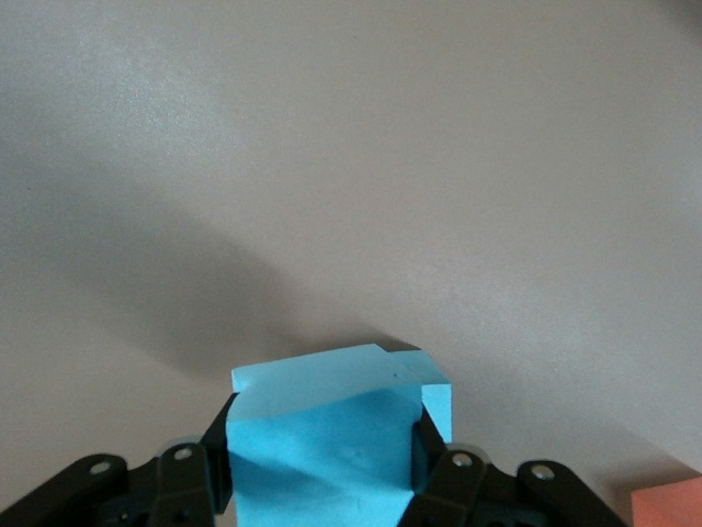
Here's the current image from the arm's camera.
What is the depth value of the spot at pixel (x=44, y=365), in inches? 10.2 in
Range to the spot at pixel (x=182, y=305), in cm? 26.4 cm
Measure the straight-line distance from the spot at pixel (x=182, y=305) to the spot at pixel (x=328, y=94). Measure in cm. 15.9 cm
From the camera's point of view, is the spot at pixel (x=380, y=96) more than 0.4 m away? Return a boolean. false
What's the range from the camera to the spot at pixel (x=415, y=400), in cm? 12.9 cm
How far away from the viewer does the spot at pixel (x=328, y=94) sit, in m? 0.261 m
